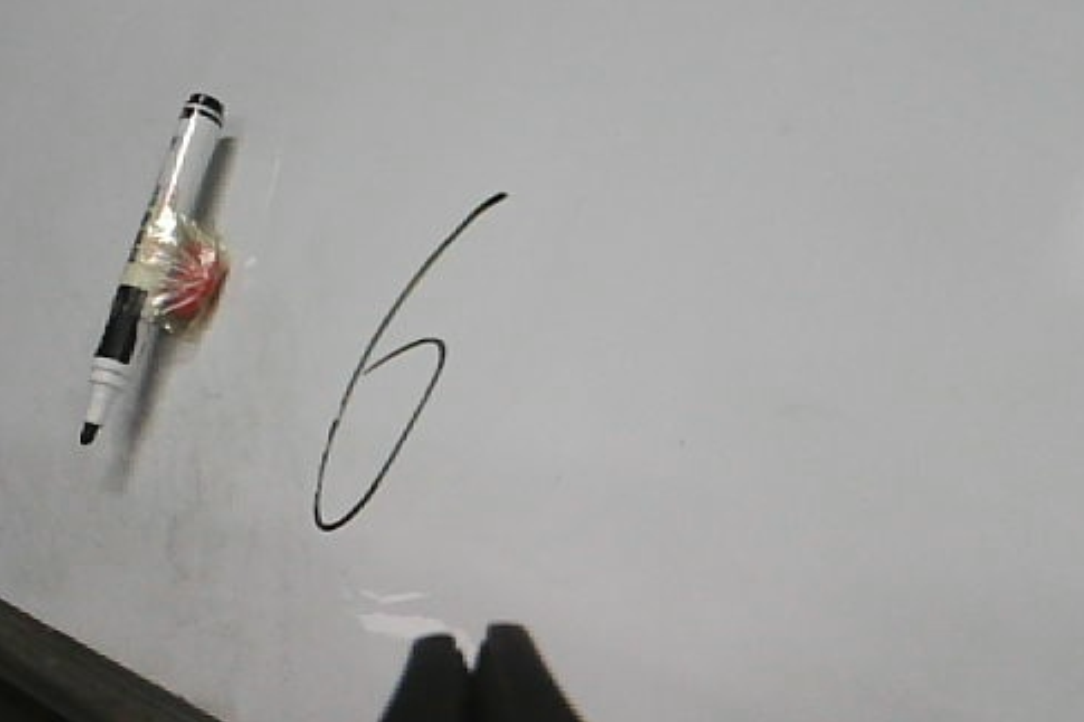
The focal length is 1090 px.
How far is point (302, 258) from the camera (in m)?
0.389
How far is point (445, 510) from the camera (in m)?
0.317
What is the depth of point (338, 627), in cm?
32.6
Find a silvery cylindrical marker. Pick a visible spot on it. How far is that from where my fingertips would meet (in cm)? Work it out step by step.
Where the fingertips would meet: pixel (478, 714), depth: about 11.7 cm
Silvery cylindrical marker: pixel (202, 117), depth: about 41.4 cm
Forward = object depth - fingertip depth = 41.4 - 11.7 = 29.7 cm
Right of the fingertips: about -10.2 cm
Down from the fingertips: about -14.5 cm
Straight-line distance = sqrt(forward^2 + right^2 + down^2) = sqrt(29.7^2 + (-10.2)^2 + (-14.5)^2) = 34.6 cm
